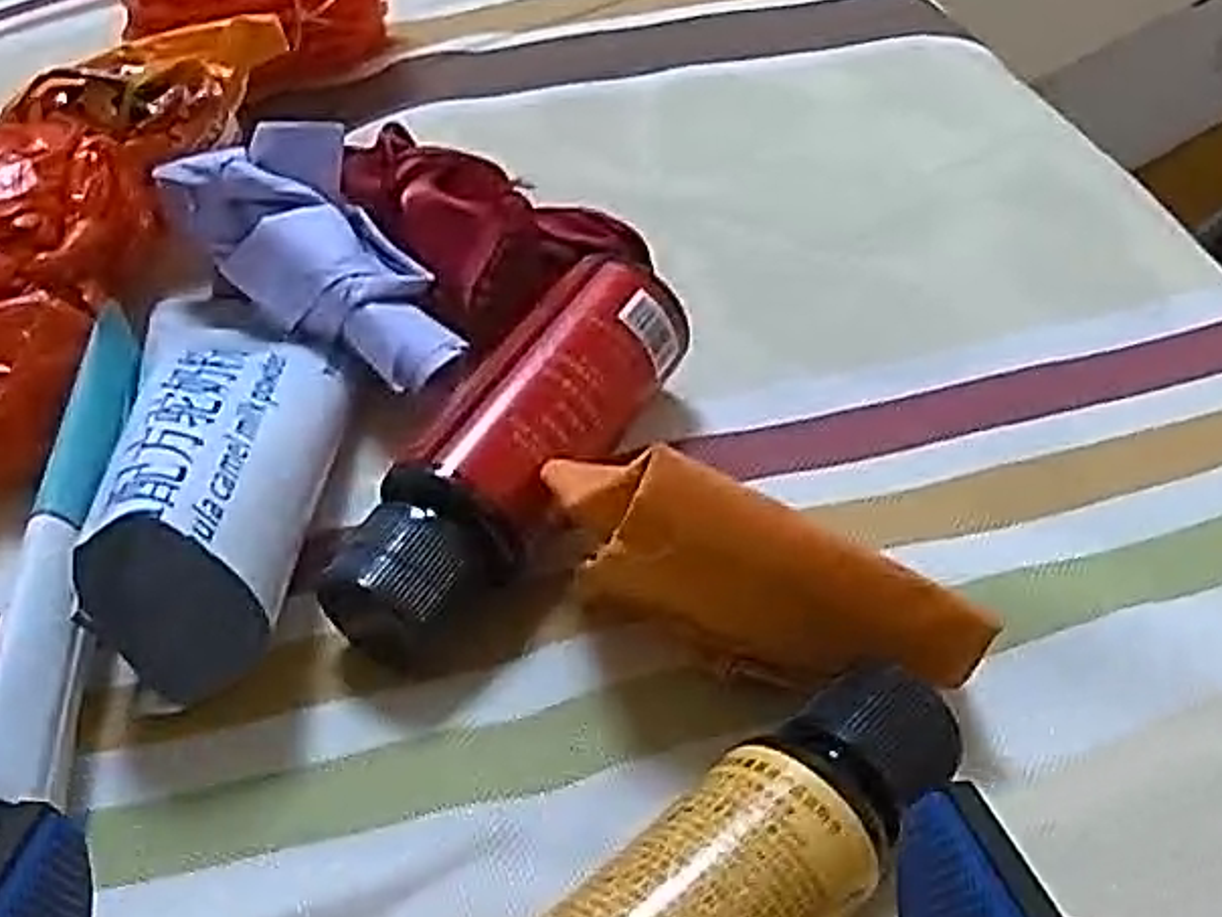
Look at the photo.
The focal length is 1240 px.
If a robot asked for the item further right, in the camera's view, chose wrongly, which did it take, the black cap at pixel (399,565) or the red bottle at pixel (591,355)?
A) the black cap
B) the red bottle
A) the black cap
If the black cap at pixel (399,565) and the red bottle at pixel (591,355) got mixed up and traded places, where would the black cap at pixel (399,565) sit relative to the red bottle at pixel (591,355) afterward, left or right?
A) right
B) left
A) right
